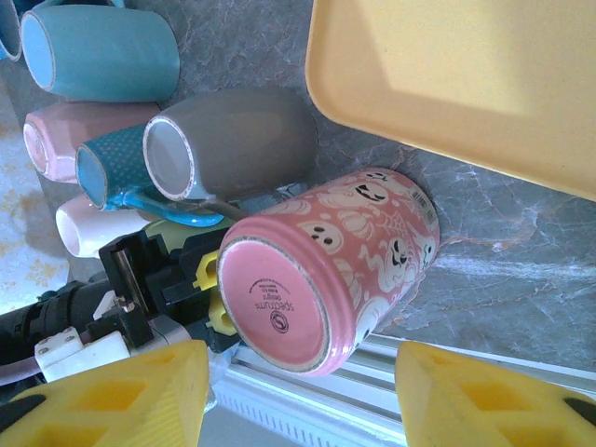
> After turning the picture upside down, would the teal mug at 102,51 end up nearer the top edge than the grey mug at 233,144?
No
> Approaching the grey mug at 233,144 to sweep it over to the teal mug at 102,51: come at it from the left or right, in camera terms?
Right
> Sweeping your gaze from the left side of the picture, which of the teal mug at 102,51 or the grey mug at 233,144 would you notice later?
The grey mug
